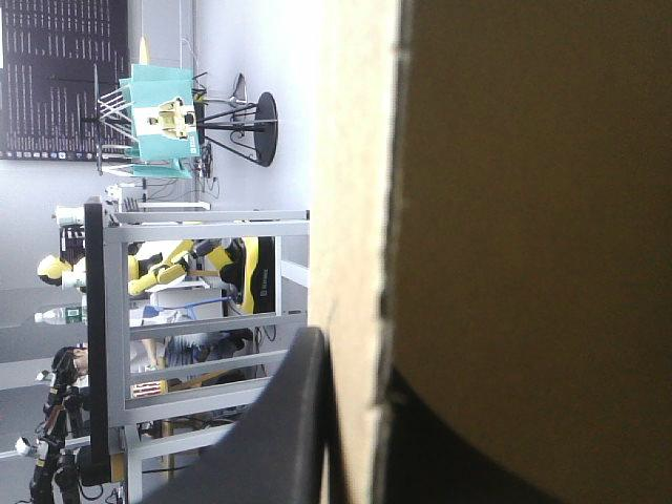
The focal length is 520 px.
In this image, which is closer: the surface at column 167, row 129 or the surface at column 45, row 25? the surface at column 167, row 129
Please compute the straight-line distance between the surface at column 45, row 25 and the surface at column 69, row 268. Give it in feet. approx. 9.1 feet
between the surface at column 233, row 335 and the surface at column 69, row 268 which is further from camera the surface at column 233, row 335
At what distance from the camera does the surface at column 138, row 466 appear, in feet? approx. 5.4 feet
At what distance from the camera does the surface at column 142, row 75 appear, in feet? approx. 10.2 feet
